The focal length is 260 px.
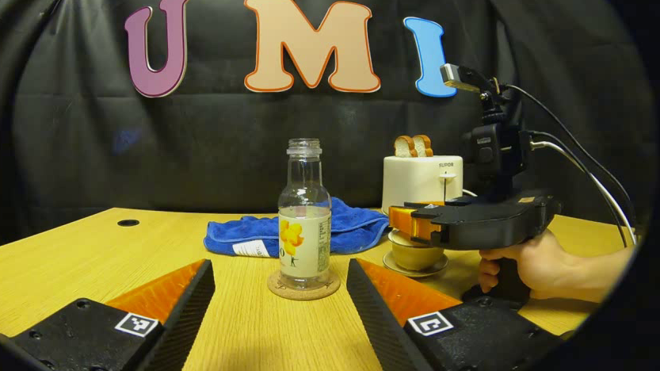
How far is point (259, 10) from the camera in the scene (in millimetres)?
492

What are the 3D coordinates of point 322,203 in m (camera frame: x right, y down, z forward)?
(-0.008, 0.022, 0.268)

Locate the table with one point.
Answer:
(249, 355)

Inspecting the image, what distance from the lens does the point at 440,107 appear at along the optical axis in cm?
64.8

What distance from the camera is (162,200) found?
0.574 m

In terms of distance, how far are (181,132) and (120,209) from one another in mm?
323

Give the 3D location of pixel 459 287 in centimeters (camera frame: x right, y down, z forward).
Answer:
(17.6, 15.3, 27.7)

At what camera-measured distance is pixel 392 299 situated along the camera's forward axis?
0.113 m

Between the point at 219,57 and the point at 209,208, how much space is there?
45.0 cm

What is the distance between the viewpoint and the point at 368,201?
0.706 m

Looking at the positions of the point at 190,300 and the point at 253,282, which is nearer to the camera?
the point at 190,300

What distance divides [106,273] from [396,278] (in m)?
0.378

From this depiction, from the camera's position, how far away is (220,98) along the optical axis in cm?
54.3

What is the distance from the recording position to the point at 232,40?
499 mm

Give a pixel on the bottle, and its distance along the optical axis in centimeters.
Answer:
(303, 213), 25.9 centimeters

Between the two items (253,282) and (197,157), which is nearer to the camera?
(253,282)

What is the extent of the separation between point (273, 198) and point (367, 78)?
437 mm

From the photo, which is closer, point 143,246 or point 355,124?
point 143,246

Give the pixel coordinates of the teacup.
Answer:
(413, 254)

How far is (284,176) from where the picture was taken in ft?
2.081

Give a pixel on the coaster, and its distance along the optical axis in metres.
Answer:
(303, 285), 0.280 metres
